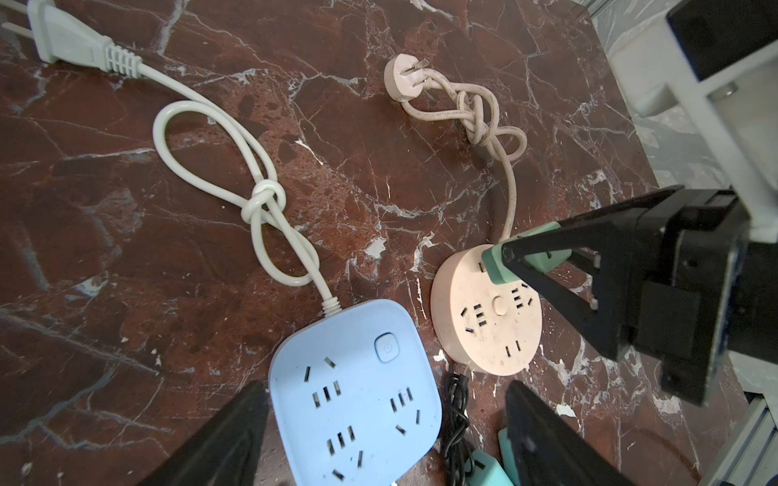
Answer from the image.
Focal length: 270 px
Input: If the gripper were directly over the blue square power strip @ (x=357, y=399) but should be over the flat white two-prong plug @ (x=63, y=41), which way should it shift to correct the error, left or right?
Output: Left.
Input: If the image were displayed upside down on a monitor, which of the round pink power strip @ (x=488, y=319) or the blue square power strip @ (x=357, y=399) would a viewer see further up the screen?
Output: The blue square power strip.
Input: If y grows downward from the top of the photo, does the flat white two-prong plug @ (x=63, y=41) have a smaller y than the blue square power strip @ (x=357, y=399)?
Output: Yes.
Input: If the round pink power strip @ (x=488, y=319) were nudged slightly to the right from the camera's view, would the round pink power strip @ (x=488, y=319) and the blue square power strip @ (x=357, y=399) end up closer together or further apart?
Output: Further apart.
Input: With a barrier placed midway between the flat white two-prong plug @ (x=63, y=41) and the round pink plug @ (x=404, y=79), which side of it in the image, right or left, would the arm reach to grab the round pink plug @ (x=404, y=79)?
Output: Right.
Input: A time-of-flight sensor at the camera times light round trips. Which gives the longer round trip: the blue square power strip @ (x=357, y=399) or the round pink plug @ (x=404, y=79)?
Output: The round pink plug.
